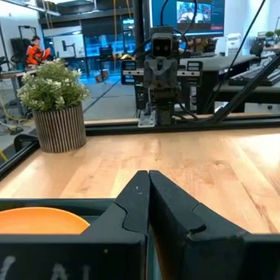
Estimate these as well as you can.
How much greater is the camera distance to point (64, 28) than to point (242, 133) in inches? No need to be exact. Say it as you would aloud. One hundred eighty-three inches.
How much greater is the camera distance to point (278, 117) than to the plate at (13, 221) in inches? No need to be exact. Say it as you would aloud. Seventeen inches.
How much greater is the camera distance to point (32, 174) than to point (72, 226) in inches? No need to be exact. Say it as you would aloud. Eight inches.
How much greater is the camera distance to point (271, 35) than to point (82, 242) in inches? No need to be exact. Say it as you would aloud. One hundred eighty-eight inches.
